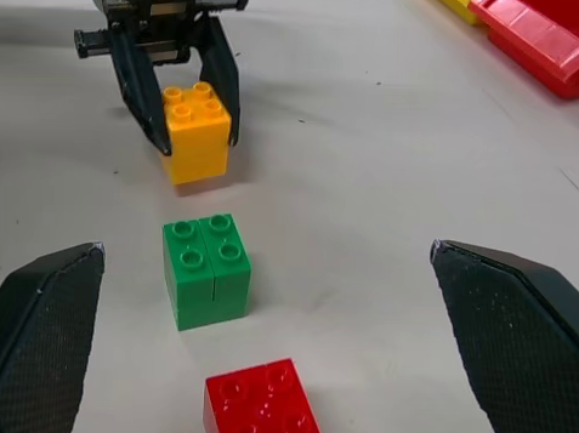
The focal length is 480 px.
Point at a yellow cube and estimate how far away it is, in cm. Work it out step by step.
Location: (196, 113)
Endpoints: (196, 180), (198, 83)
Span in the image = √((198 - 196)² + (180 - 83)²) = 97 px
Physical span ≈ 5.0 cm
Depth = focal length × physical span / span in the image = 480 × 5.0 / 97 = 24.7 cm
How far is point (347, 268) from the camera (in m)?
0.23
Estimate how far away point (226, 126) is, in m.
0.23
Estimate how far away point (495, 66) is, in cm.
38.1
